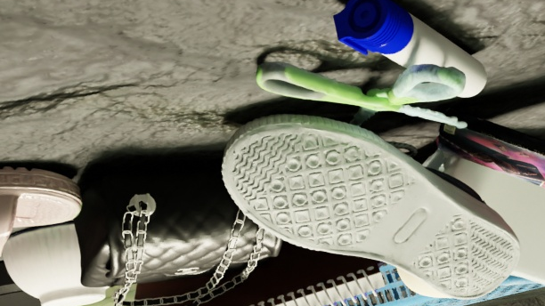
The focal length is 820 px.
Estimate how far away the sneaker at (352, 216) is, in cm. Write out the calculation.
Edge pixels: (226, 146), (517, 259)
Actual size across the view: about 21.7 cm
Size in pixels = sqrt((517 - 226)^2 + (259 - 146)^2) = 312 px
Depth = focal length * actual size / size in pixels = 820 * 21.7 / 312 = 57.0 cm
